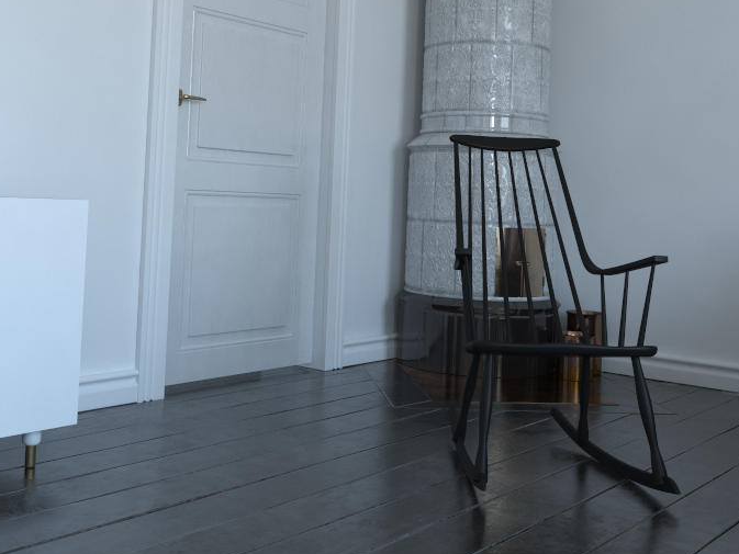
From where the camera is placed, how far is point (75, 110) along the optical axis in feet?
10.5

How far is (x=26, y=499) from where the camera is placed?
240 centimetres

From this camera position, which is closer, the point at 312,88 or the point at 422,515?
the point at 422,515

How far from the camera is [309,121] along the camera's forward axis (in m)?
4.24

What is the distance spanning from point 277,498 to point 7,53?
1628 millimetres

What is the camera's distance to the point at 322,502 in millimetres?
2511

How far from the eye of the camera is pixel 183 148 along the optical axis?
368cm

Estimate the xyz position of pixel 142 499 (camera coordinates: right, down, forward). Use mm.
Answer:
(-562, 545, 2450)

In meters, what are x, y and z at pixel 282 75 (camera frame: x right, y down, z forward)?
(-0.37, -0.87, 4.08)

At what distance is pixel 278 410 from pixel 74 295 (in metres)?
1.09

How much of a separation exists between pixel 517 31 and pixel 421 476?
2343mm

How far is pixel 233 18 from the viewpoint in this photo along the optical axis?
3818 mm

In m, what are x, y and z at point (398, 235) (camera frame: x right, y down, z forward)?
(0.14, -0.21, 4.76)

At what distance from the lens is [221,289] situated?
12.8ft

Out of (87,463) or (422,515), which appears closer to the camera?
(422,515)

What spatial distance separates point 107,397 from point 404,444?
1066 millimetres

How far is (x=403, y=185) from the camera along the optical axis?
476 centimetres

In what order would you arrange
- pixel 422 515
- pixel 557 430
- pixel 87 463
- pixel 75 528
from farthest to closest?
pixel 557 430 > pixel 87 463 > pixel 422 515 > pixel 75 528

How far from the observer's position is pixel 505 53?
4336mm

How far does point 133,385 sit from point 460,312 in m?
1.54

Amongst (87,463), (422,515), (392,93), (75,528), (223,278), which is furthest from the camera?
(392,93)

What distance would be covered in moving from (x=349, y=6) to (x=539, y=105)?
3.27ft
